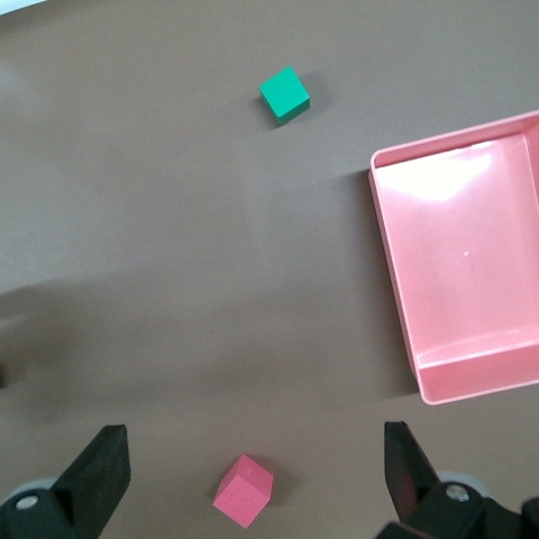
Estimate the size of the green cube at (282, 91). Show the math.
Real size ≈ 5.7 cm
Opposite edges: (274, 76), (297, 115)
Size in the image = √((297 − 274)² + (115 − 76)²) = 45 px
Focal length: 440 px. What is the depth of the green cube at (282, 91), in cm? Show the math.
Depth = focal length × real size ÷ size in the image = 440 × 5.7 ÷ 45 = 55.7 cm
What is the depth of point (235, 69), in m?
0.607
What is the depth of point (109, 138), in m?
0.628
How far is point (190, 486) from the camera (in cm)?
68.1
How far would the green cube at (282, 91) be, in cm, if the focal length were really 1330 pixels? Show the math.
Depth = focal length × real size ÷ size in the image = 1330 × 5.7 ÷ 45 = 168.5 cm
